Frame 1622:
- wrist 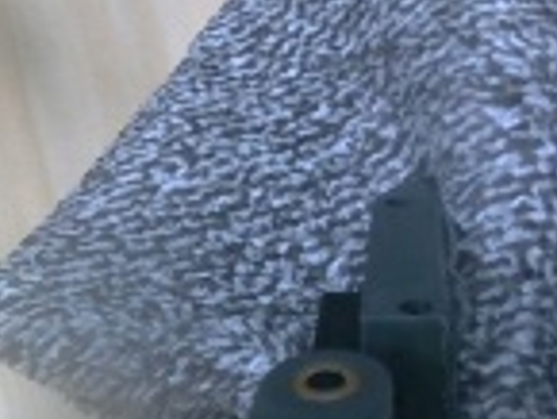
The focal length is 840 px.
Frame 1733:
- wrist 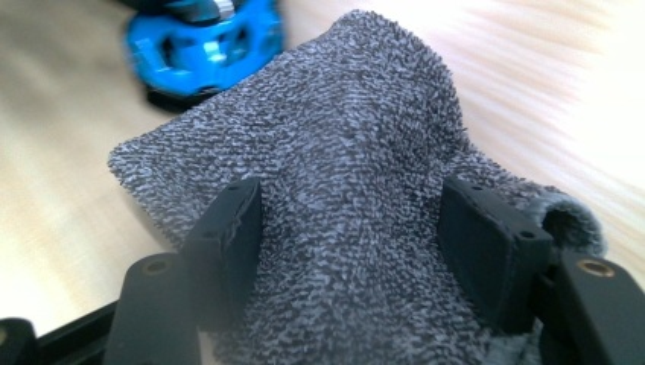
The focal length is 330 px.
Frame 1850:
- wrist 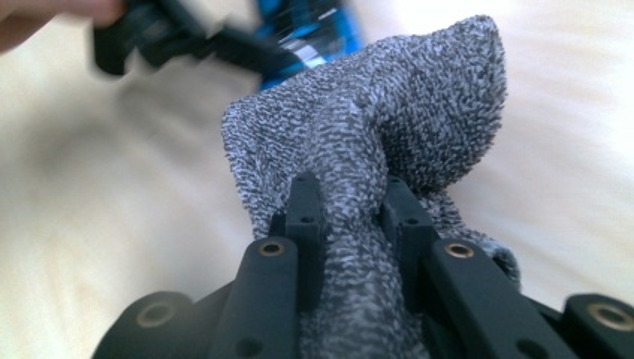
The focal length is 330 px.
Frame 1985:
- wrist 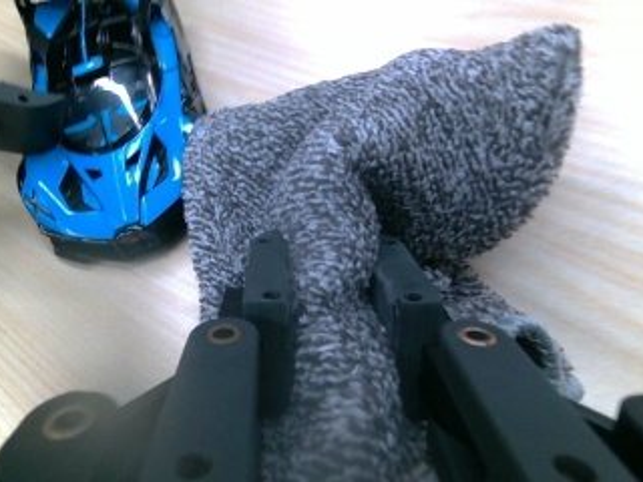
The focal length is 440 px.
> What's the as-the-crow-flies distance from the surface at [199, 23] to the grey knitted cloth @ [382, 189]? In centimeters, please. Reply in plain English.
Straight-line distance, the surface at [199, 23] to the grey knitted cloth @ [382, 189]: 16.7 cm.
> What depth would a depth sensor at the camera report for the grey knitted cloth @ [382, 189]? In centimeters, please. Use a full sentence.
From the viewpoint of this photo, the grey knitted cloth @ [382, 189] is 9.2 cm away.
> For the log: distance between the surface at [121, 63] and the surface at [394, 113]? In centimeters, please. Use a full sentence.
The 3D distance between the surface at [121, 63] and the surface at [394, 113] comes to 11.4 cm.
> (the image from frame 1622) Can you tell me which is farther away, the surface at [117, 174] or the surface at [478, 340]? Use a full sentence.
Between the surface at [478, 340] and the surface at [117, 174], the one that lies farther from the camera is the surface at [117, 174].
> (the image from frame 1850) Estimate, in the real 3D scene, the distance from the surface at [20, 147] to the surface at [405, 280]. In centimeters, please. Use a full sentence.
The actual distance between the surface at [20, 147] and the surface at [405, 280] is close to 28.7 cm.
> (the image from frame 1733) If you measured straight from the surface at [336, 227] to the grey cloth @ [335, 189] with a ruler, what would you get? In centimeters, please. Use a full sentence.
The 3D distance between the surface at [336, 227] and the grey cloth @ [335, 189] comes to 1.1 cm.
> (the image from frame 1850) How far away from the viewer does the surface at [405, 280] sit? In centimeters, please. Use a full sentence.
The z-distance from the camera to the surface at [405, 280] is 7.3 cm.
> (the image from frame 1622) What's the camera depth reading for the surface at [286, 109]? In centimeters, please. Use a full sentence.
The estimated depth of the surface at [286, 109] from the camera is 11.6 cm.
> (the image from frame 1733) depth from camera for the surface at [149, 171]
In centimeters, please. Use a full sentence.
The camera's distance to the surface at [149, 171] comes out to 9.7 cm.
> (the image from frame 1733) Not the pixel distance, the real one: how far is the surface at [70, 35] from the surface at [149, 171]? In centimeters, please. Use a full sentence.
The real-world distance between the surface at [70, 35] and the surface at [149, 171] is approximately 12.9 cm.
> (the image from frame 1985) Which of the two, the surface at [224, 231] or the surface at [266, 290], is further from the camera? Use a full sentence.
Of the surface at [224, 231] and the surface at [266, 290], the one farther from the camera is the surface at [224, 231].
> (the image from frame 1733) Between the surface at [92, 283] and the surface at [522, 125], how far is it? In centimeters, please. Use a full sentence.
The surface at [522, 125] and the surface at [92, 283] sit about 17.0 cm from each other.
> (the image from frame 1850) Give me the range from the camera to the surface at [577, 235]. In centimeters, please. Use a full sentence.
The surface at [577, 235] appears at a camera distance of 13.6 cm.
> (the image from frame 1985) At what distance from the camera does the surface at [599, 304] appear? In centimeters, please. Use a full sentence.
Along the camera's viewing axis, the surface at [599, 304] is 12.5 cm out.
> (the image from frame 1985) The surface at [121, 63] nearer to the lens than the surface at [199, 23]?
Yes
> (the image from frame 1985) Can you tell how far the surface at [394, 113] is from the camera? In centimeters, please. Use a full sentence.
The camera is separated from the surface at [394, 113] by 9.0 cm.
